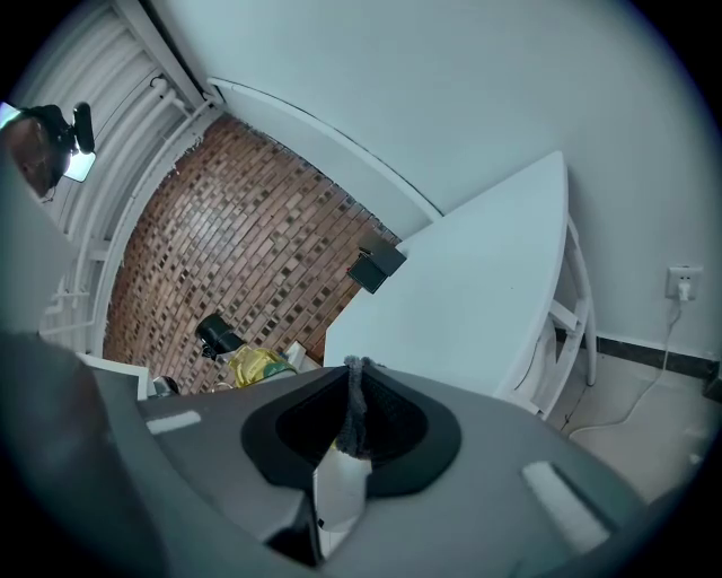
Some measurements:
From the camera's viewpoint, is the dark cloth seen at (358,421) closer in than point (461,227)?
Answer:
yes
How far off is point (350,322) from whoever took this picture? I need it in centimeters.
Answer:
54.5 cm
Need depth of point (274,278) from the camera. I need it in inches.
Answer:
33.2 in
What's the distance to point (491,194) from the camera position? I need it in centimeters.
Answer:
28.2 cm
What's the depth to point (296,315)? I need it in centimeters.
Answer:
86.6 cm
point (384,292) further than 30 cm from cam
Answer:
yes
